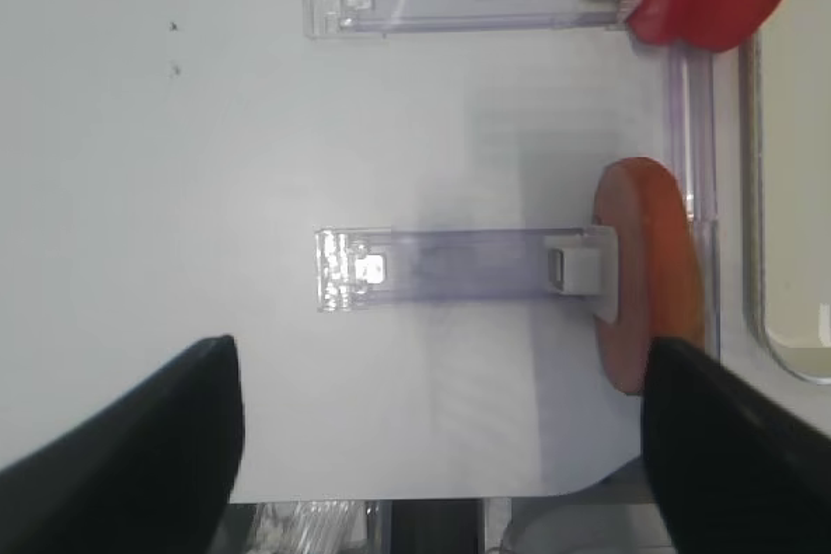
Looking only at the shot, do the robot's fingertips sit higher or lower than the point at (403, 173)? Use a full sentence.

In the shot, the robot's fingertips appear lower than the point at (403, 173).

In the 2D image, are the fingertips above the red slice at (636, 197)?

No.

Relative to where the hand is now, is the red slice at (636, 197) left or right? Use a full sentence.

Relative to the end effector, the red slice at (636, 197) falls on the right.

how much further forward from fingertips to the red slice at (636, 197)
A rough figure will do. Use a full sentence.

Depth-wise, along the approach, the red slice at (636, 197) lies in front of the fingers by 0.12 metres.

